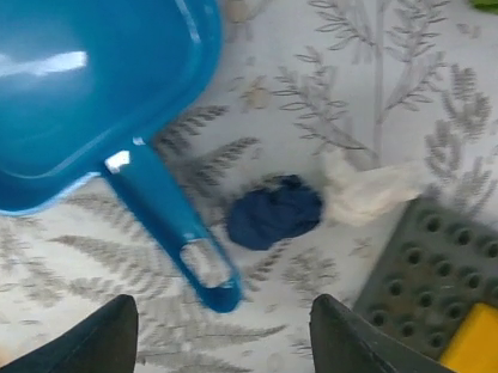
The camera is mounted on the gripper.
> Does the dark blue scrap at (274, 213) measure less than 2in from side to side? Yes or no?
Yes.
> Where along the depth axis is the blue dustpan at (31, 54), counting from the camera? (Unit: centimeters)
19.4cm.
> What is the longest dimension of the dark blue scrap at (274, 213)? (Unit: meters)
0.037m.
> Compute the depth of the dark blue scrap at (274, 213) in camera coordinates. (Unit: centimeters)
19.4cm.
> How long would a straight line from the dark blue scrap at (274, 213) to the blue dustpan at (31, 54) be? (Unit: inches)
4.3in.
